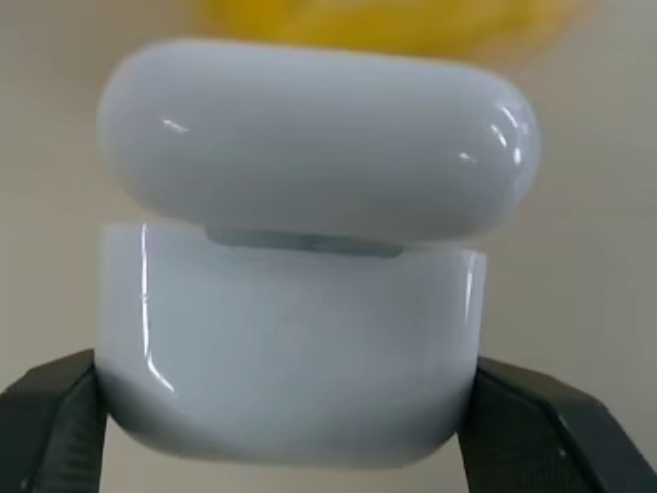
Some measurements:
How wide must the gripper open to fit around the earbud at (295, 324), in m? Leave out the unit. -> 0.049
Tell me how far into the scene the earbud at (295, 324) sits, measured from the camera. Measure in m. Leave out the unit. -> 0.086
